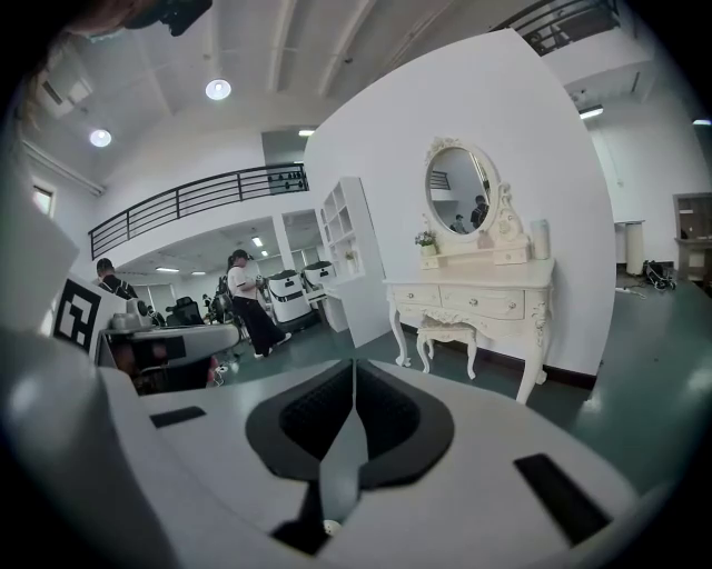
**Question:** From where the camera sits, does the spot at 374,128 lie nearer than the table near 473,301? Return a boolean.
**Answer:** False

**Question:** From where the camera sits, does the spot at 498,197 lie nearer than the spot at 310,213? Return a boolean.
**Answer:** True

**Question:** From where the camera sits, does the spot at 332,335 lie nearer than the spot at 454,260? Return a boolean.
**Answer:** False

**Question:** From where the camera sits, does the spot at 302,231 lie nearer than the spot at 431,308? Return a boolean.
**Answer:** False

